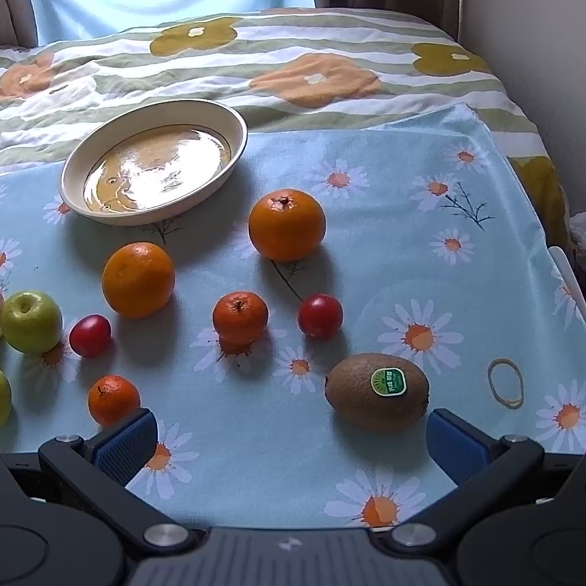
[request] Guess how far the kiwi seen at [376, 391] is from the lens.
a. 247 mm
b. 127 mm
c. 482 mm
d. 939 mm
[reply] a.
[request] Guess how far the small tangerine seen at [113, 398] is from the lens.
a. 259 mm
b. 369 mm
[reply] a.
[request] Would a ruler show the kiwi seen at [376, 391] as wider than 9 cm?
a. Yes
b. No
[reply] b.
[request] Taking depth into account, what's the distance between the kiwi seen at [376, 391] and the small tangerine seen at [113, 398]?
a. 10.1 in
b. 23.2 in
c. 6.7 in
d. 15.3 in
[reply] c.
